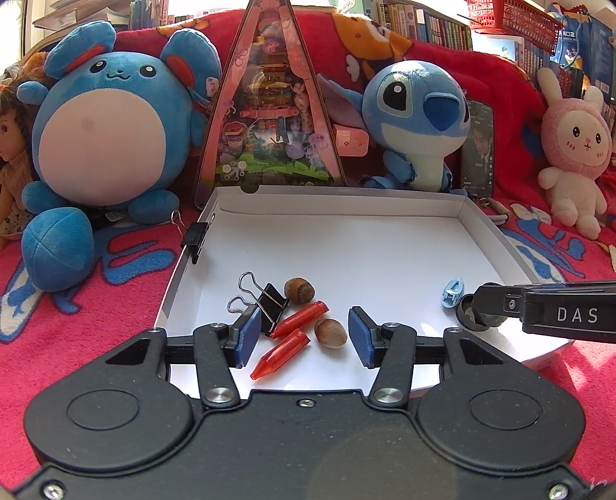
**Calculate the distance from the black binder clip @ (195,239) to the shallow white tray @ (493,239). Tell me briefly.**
Around 292 mm.

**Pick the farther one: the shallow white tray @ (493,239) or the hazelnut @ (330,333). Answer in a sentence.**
That would be the shallow white tray.

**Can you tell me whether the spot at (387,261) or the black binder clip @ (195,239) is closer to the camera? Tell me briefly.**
Closer: the black binder clip @ (195,239)

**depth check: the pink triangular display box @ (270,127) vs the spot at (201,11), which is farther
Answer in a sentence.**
The spot at (201,11) sits farther back.

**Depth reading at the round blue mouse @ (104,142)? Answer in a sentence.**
That's 213 mm.

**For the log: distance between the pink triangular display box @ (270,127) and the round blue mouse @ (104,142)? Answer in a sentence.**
It comes to 175 mm.

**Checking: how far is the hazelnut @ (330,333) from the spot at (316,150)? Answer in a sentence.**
My estimate is 197 mm.

